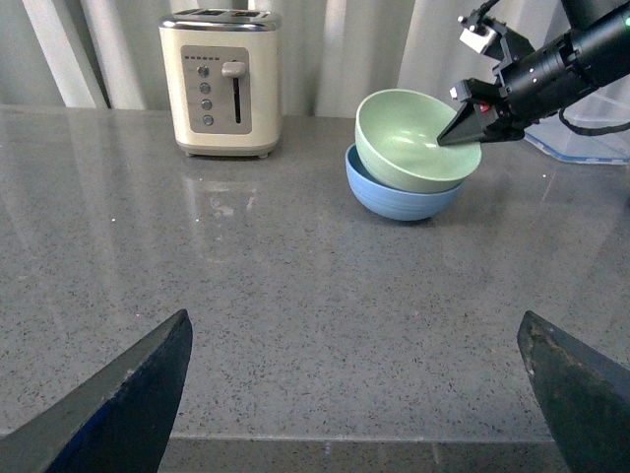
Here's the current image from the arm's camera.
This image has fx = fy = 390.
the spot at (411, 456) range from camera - 22.4cm
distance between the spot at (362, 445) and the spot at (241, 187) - 35.3cm
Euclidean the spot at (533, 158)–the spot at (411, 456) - 58.2cm
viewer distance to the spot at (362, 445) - 22.5cm
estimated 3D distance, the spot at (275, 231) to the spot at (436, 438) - 25.2cm
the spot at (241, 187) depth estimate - 50.0cm
